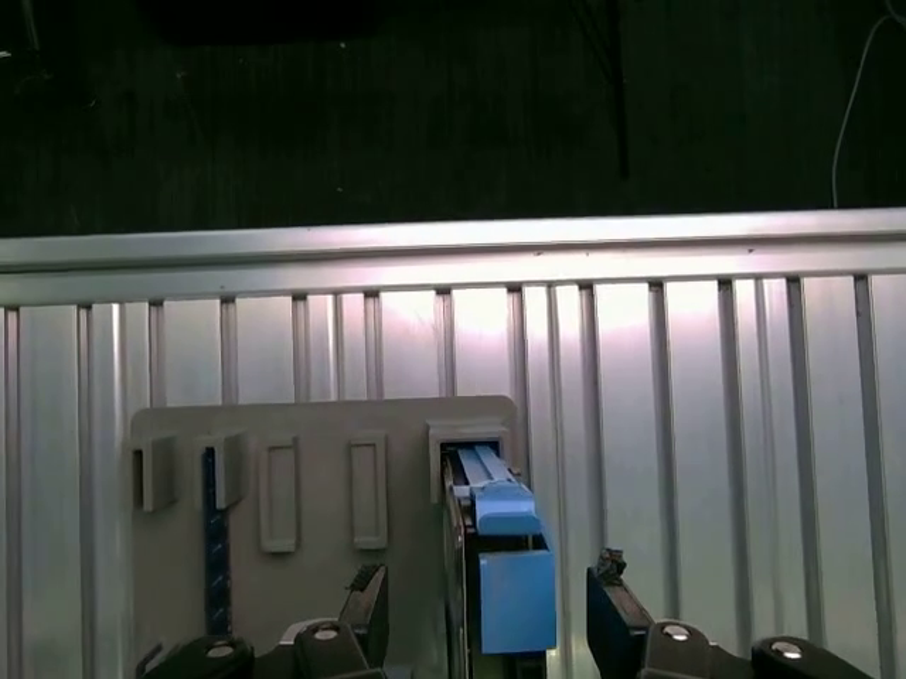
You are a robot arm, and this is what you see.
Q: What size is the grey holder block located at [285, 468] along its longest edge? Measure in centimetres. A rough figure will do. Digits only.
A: 5
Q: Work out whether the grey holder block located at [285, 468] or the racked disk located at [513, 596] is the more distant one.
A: grey holder block
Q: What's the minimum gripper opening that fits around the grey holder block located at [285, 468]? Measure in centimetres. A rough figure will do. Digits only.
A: 2
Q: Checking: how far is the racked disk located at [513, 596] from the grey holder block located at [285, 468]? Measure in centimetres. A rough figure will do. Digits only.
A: 17
